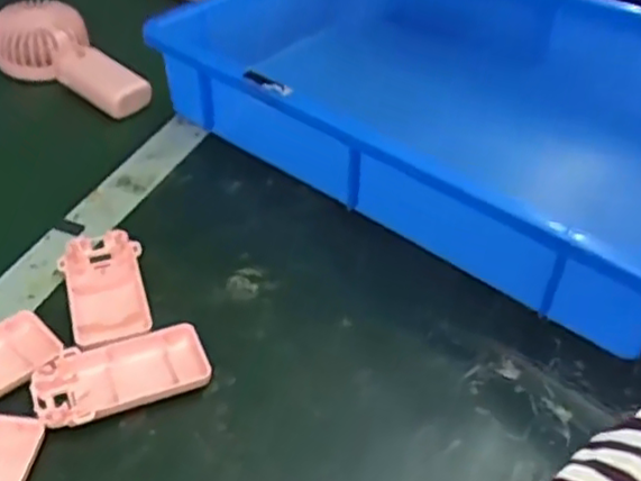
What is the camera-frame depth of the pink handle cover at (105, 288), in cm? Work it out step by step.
Edges: (80, 235), (104, 343)
Real size across the line of sight ≈ 7.1 cm
Size in the image = √((104 - 80)² + (343 - 235)²) = 111 px
Focal length ≈ 740 px
Distance from the camera = focal length × real size / size in the image = 740 × 7.1 / 111 = 47.3 cm
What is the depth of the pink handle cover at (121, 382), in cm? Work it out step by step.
Edges: (32, 399), (203, 347)
Real size across the line of sight ≈ 10.2 cm
Size in the image = √((203 - 32)² + (399 - 347)²) = 179 px
Distance from the camera = focal length × real size / size in the image = 740 × 10.2 / 179 = 42.2 cm
